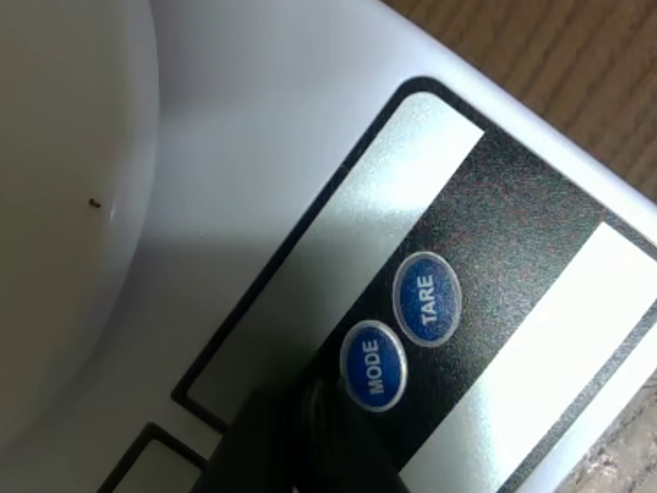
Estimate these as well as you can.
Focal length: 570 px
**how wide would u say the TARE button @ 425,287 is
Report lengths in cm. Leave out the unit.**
1.1

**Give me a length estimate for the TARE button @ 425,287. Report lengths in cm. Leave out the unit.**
1.5

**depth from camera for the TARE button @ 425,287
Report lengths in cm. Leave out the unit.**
9.3

